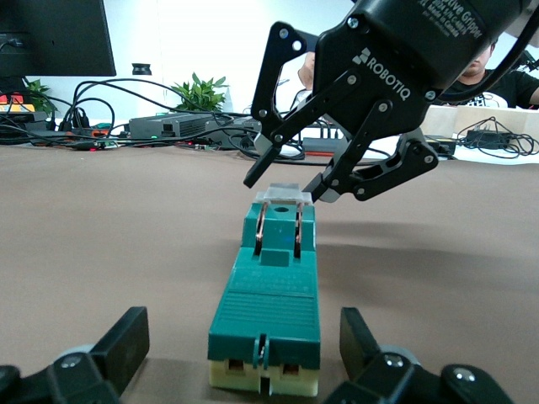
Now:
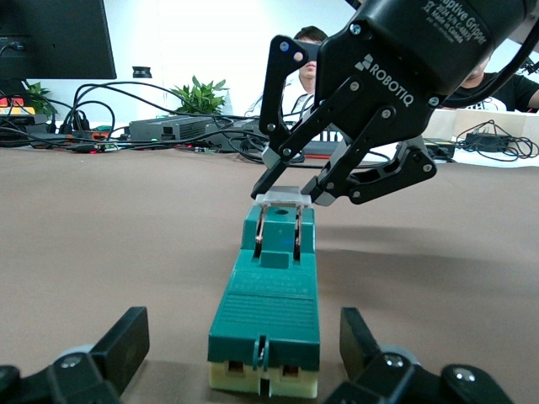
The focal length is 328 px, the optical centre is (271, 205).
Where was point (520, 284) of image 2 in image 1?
[522, 282]
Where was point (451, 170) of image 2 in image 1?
[452, 167]
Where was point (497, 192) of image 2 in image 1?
[498, 189]
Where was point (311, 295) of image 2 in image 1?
[311, 292]
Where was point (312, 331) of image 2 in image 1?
[313, 329]
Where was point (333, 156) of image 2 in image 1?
[335, 153]
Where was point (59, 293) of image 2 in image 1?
[59, 291]
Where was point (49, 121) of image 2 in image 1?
[48, 119]
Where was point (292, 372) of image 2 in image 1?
[293, 370]
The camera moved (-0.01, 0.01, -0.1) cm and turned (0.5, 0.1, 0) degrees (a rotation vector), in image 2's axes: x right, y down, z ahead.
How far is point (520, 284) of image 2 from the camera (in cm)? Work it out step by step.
In image 1: (522, 282)
Lens distortion: small
Corrected for the turn = (522, 282) rotated by (-0.5, -0.1, 0) degrees = (522, 285)
Parallax in x = 522 - 520 = 2 px, too small to triangulate
Depth by eye ≈ 21.6 cm
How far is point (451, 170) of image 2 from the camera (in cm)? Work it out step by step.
In image 1: (452, 167)
Lens distortion: small
Corrected for the turn = (452, 167) rotated by (-0.5, -0.1, 0) degrees = (451, 170)
Parallax in x = 451 - 451 = 0 px, too small to triangulate
Depth by eye ≈ 56.2 cm
